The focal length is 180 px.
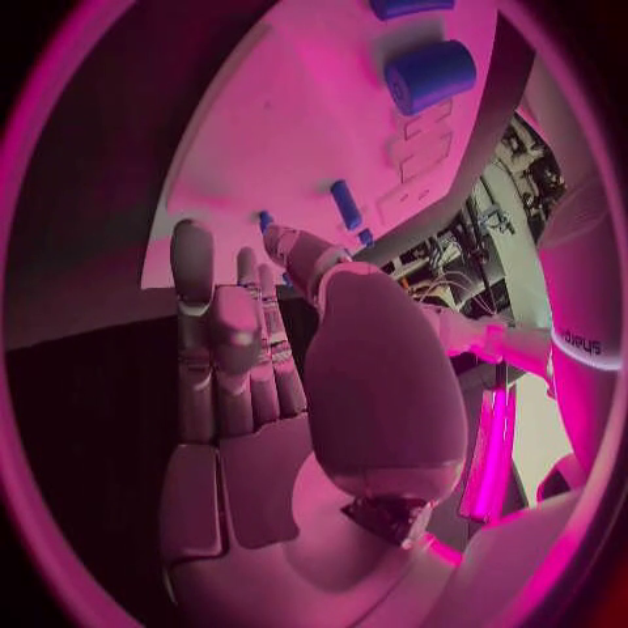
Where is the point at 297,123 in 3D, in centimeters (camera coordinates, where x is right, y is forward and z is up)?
(-0.9, 9.1, 9.9)

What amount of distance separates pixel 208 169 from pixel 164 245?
2.85 inches

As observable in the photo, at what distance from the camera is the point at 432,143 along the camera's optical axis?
0.122m

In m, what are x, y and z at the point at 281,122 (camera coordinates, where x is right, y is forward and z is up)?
(-0.018, 0.086, 0.096)

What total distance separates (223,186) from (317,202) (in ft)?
0.333

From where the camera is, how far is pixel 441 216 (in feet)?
1.408

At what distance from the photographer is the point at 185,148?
6.8 centimetres

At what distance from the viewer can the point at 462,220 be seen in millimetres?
496

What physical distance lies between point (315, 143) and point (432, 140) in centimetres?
12.3

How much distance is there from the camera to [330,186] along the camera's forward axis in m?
0.163

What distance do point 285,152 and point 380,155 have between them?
10.1 cm

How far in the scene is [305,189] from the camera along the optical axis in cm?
15.1

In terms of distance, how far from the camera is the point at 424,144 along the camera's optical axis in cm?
12.4

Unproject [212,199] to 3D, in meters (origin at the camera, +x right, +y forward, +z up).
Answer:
(-0.074, 0.111, 0.068)

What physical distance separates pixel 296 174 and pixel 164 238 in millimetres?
120

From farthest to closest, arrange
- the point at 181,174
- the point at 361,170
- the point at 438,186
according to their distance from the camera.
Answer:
1. the point at 438,186
2. the point at 361,170
3. the point at 181,174

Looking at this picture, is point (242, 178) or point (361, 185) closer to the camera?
point (242, 178)

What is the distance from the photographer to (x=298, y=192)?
152 millimetres

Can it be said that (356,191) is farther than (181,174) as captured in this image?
Yes

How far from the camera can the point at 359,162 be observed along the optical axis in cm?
14.6

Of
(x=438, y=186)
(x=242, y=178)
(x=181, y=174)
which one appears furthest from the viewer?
(x=438, y=186)

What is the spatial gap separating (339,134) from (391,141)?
65 mm

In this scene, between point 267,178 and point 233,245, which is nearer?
point 267,178
